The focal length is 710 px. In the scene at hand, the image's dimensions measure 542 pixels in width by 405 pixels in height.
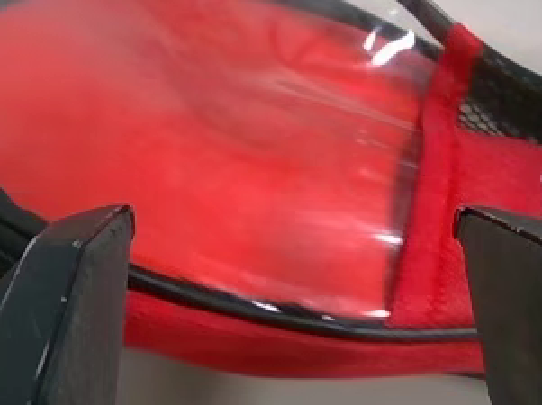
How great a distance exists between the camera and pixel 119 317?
9.0cm

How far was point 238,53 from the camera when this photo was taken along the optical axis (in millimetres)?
202

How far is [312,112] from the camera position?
0.20 metres

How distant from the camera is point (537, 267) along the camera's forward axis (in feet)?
0.27

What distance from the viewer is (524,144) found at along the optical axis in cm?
20.3

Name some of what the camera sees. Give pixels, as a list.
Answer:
- table tennis paddle (182, 92)

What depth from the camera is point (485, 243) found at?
0.10 metres

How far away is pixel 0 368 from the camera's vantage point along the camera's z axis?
63 millimetres
